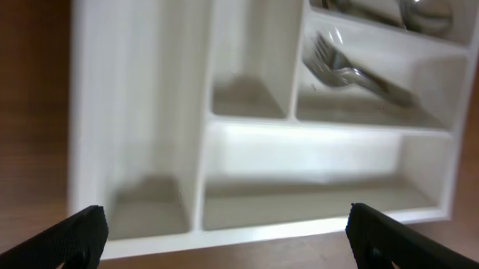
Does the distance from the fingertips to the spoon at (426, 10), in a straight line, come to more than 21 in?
No
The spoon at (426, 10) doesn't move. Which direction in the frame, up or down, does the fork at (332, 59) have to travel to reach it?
up
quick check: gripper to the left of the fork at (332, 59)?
Yes
